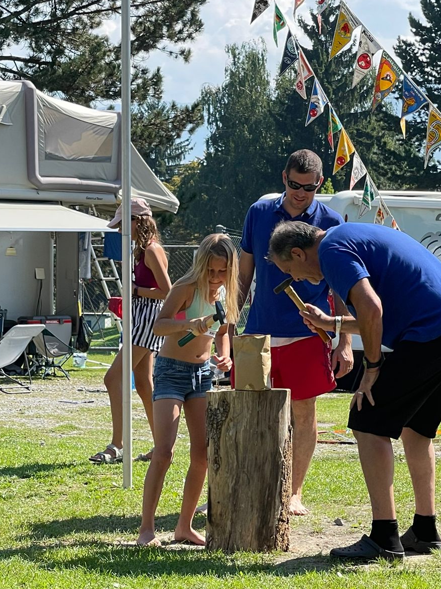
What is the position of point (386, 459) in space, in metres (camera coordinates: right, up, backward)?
(0.76, -0.76, -5.34)

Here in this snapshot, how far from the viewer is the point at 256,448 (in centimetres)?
561

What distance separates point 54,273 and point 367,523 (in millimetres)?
14511

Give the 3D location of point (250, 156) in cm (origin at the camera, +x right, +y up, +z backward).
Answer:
(153, 703, -6038)

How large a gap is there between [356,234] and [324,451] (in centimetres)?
436

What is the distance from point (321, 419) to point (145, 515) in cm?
619

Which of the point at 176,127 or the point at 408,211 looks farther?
the point at 176,127

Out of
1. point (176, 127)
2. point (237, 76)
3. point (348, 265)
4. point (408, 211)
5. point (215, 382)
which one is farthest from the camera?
point (237, 76)

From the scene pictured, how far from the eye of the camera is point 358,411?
17.7ft

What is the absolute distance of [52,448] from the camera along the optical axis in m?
9.36

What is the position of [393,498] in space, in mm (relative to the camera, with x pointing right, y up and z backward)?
(812, -957, -5472)

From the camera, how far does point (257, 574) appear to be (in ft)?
17.1

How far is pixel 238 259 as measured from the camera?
633 centimetres

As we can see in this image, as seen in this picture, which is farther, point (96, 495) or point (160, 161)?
point (160, 161)

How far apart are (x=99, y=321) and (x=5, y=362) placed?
23.4 ft

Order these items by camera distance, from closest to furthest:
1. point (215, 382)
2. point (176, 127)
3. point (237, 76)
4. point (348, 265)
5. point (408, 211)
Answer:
1. point (348, 265)
2. point (215, 382)
3. point (408, 211)
4. point (176, 127)
5. point (237, 76)

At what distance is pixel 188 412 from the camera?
5.99 m

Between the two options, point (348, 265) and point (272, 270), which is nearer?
point (348, 265)

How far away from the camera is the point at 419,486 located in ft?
18.4

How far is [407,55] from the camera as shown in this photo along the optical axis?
4393 cm

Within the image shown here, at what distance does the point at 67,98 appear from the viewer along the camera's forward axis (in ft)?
89.3

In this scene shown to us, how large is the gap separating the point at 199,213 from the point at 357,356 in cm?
4651

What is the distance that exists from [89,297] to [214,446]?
70.6 feet
